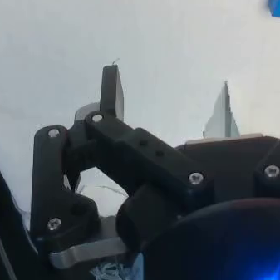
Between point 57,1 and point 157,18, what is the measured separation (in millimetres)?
122

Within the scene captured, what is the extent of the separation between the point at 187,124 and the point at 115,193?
184mm

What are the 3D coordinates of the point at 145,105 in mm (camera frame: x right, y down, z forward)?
(7, -51, 728)

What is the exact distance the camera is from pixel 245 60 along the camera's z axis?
26.07 inches

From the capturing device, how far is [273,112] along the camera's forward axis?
72.9 cm

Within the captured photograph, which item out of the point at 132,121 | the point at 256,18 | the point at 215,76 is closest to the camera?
the point at 256,18

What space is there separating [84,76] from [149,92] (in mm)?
95

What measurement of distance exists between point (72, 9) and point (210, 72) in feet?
0.659

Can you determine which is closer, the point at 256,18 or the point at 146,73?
the point at 256,18

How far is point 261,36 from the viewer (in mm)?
634

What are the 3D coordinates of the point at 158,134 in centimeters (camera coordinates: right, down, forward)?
(2.8, -0.8, 77.3)

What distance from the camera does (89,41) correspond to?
2.129 feet

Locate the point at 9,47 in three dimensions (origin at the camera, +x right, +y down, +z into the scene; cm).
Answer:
(-17.1, -12.1, 66.2)

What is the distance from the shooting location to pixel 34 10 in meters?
0.617

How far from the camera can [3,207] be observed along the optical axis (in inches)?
50.13

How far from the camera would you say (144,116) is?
2.448ft

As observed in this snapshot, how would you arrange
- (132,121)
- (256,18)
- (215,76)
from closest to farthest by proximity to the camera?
(256,18)
(215,76)
(132,121)

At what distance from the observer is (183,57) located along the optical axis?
0.661 m

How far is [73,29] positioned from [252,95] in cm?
26.4

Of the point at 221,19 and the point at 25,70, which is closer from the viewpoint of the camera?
the point at 221,19

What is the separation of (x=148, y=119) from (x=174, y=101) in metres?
0.051

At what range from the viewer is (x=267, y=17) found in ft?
2.009

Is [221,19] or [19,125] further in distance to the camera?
[19,125]
